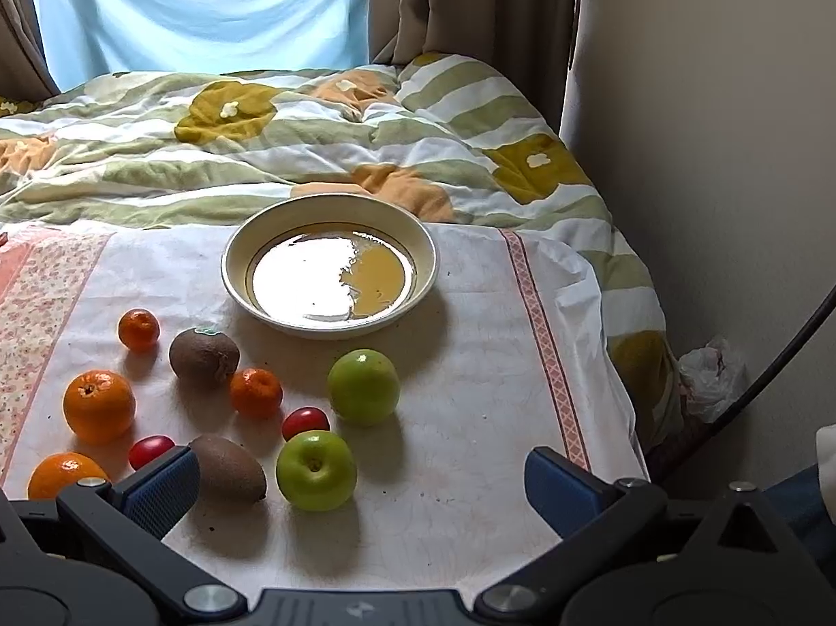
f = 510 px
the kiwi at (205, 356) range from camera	378 mm
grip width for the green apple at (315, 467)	51 mm
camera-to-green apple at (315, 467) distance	317 mm
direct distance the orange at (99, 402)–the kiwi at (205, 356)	91 mm
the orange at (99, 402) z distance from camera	344 mm
